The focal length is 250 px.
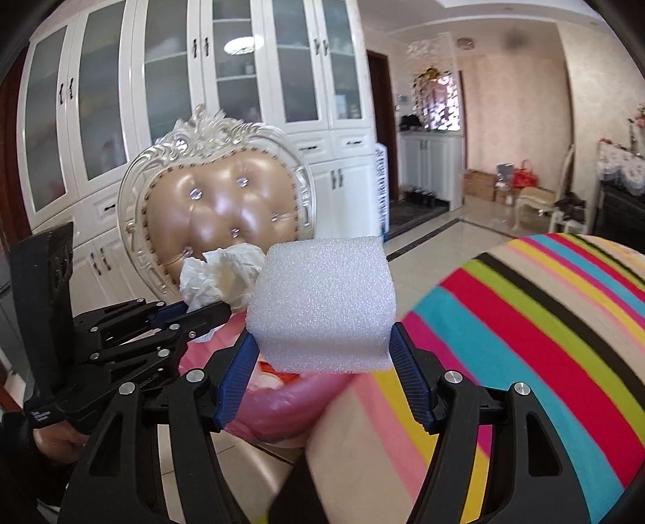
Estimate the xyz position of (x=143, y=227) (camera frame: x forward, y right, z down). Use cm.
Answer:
(43.7, -40.1, -8.5)

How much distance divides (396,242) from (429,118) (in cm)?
195.4

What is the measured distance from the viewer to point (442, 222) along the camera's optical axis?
2.496 meters

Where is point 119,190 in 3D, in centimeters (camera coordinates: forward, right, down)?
(38.4, -44.6, -16.6)

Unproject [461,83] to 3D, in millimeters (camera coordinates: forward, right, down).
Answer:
(2738, 2200, -2955)

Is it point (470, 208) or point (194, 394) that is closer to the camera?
point (194, 394)

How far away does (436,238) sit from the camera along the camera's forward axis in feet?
7.125

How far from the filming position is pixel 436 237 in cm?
218.9

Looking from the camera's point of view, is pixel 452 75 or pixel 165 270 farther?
pixel 452 75

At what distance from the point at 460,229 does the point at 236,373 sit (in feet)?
8.736

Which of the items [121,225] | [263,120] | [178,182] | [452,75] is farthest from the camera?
[452,75]

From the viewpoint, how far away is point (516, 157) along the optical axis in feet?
8.584

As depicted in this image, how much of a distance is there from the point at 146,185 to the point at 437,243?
217.8cm

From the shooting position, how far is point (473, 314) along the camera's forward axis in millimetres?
268

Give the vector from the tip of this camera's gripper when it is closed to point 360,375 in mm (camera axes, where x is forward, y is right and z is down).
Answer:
(93, 33, 69)

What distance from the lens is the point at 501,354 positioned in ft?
0.676

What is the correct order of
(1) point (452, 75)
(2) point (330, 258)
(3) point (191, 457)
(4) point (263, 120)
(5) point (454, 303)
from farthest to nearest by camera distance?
(1) point (452, 75), (4) point (263, 120), (5) point (454, 303), (2) point (330, 258), (3) point (191, 457)

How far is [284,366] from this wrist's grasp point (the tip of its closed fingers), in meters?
0.028

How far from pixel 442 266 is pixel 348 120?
127.1cm

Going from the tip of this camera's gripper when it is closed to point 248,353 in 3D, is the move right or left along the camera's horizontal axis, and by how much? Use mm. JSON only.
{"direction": "left", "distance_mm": 34}

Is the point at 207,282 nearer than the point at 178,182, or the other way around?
the point at 207,282

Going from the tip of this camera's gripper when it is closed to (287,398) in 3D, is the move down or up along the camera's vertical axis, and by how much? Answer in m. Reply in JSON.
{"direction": "down", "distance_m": 0.072}

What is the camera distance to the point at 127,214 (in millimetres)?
405

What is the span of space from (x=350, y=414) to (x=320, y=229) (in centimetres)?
152.7

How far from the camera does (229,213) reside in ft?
1.806

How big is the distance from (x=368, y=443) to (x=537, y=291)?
32.7 centimetres

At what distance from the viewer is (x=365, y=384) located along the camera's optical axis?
21.2cm
